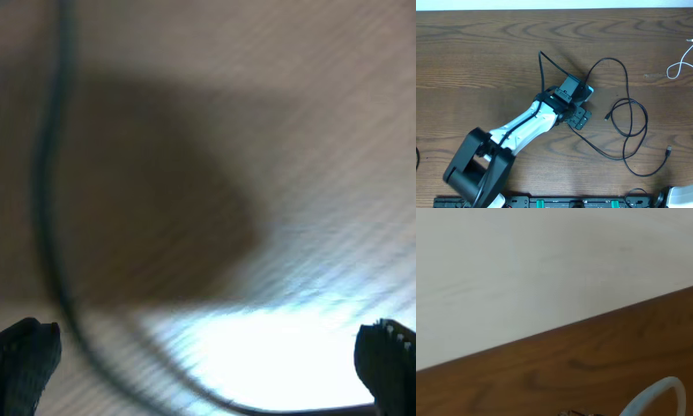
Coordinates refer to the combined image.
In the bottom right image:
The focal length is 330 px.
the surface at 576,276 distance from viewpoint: 0.47 m
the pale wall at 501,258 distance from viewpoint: 0.42 m
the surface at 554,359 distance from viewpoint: 0.52 m
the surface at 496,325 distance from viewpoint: 0.51 m
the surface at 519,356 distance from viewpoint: 0.53 m
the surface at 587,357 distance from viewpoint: 0.51 m
